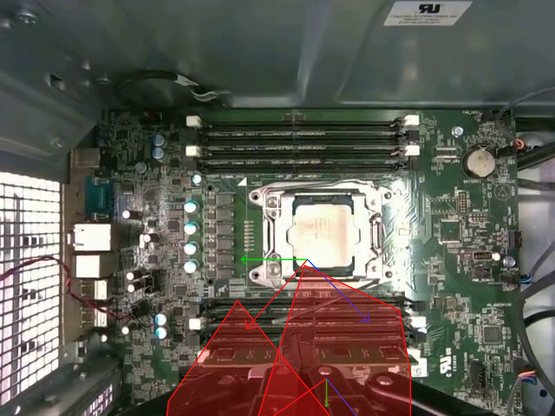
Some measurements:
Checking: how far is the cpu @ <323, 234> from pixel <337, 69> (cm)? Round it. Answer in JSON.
{"estimate_cm": 11}

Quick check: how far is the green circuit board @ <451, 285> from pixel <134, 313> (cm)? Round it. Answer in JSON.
{"estimate_cm": 22}

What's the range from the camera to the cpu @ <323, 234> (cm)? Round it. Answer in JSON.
{"estimate_cm": 24}

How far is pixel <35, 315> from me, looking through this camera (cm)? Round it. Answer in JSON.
{"estimate_cm": 18}

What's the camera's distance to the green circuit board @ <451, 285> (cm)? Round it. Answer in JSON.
{"estimate_cm": 25}

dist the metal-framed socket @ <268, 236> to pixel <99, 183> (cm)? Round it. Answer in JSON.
{"estimate_cm": 12}

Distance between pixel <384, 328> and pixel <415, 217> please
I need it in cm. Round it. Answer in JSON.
{"estimate_cm": 8}

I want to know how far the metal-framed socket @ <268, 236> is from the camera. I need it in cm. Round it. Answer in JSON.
{"estimate_cm": 24}

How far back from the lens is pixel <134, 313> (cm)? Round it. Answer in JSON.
{"estimate_cm": 23}

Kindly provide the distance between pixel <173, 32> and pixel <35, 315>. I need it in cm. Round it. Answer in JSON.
{"estimate_cm": 16}

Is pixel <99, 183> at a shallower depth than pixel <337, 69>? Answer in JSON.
{"estimate": false}

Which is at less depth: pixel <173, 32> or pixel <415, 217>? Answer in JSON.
{"estimate": "pixel <173, 32>"}

